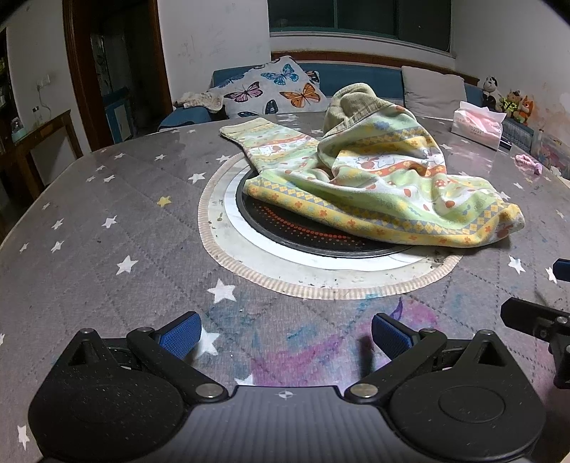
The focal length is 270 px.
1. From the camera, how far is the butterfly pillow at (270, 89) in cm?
132.3
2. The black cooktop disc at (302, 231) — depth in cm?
24.3
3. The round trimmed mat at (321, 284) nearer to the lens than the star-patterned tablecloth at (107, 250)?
yes
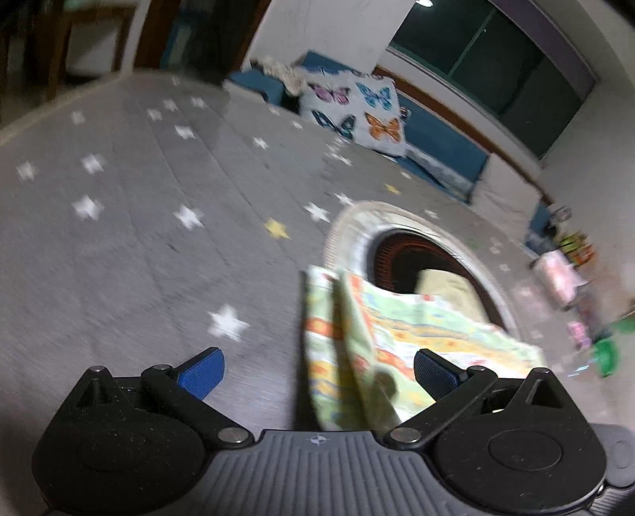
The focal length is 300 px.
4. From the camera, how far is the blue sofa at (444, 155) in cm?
170.3
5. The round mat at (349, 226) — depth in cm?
31.1
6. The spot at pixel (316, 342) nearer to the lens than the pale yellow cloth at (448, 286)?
yes
